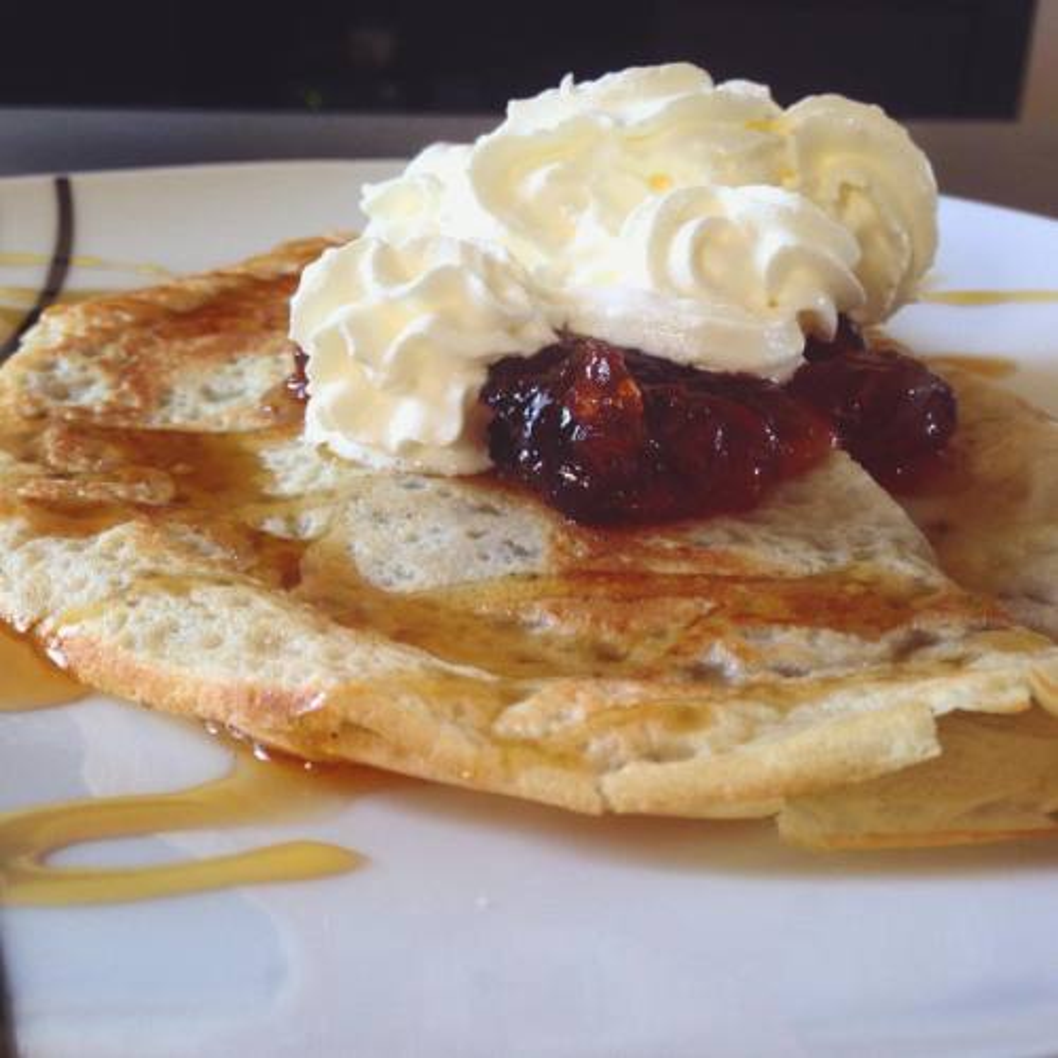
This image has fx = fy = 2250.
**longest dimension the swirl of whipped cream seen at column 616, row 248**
84 mm

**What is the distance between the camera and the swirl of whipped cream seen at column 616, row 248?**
289 mm

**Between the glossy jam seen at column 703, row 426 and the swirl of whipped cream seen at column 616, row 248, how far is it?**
33 mm

